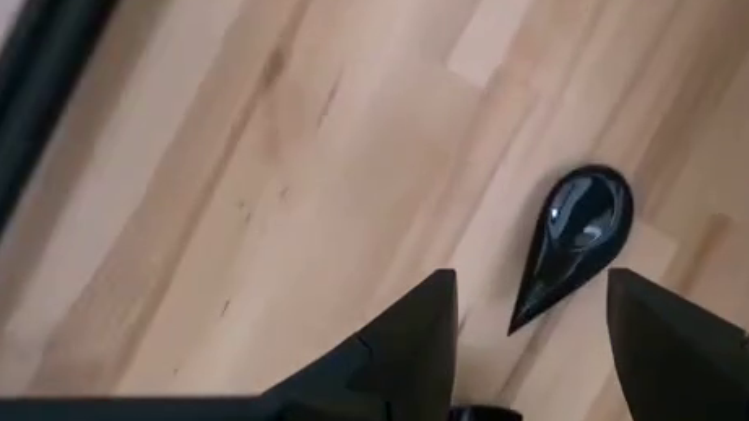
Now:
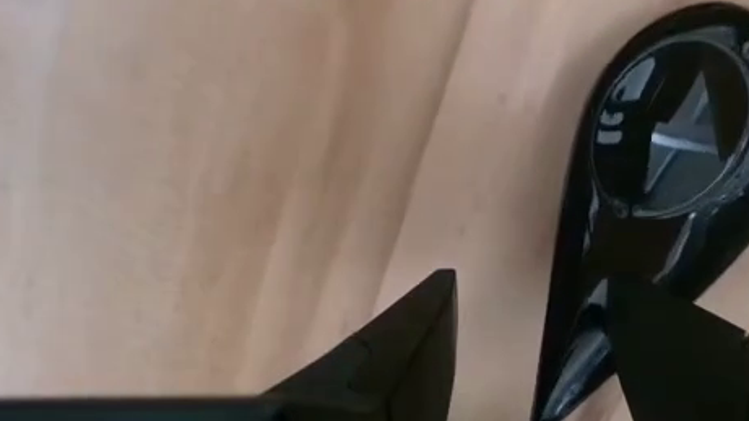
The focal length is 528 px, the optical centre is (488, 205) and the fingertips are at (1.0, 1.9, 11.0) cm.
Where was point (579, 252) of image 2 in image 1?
[541, 258]
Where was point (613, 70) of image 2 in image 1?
[559, 185]
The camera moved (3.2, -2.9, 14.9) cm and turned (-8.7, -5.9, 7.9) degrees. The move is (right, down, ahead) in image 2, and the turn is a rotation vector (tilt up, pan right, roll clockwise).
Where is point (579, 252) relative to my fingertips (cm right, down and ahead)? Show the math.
Same point in image 1: (541, 258)
Lens distortion: small
Without the rotation = (541, 258) rotated by (8.7, 5.9, -7.9) degrees = (598, 166)
Disparity in y = 166 - 252 = -86 px
Pixels from centre = 166 - 205 = -39 px
Depth = (focal length * move down - pixels from centre * move ahead) / disparity = (528 * (-2.9) - (-39) * 14.9) / (-86) = (-1531.2 - (-581.1)) / (-86) = -950.1 / (-86) = 11.0 cm
Right of the camera = (x - centre x) * depth / focal length = (579 - 488) * 11.0 / 528 = 1.9 cm
Down from the camera = (y - centre y) * depth / focal length = (252 - 205) * 11.0 / 528 = 1.0 cm
From the fingertips = (right, down, depth) - fingertips = (1.9, 1.0, 11.0) - (1.0, 1.9, 11.0) = (0.9, -0.9, 0.0) cm
Would the fingertips close on that exact spot? yes
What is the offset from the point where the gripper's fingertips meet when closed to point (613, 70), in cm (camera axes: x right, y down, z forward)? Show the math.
Same point in image 1: (559, 185)
Lens distortion: small, but the point shifts too little to triangulate reliably
Depth by eye ~ 10.2 cm
Right of the camera = (x - centre x) * depth / focal length = (613 - 488) * 10.2 / 528 = 2.4 cm
Down from the camera = (y - centre y) * depth / focal length = (70 - 205) * 10.2 / 528 = -2.6 cm
From the fingertips = (right, down, depth) - fingertips = (2.4, -2.6, 10.2) - (1.0, 1.9, 11.0) = (1.4, -4.5, -0.8) cm
Would the fingertips close on that exact spot? no
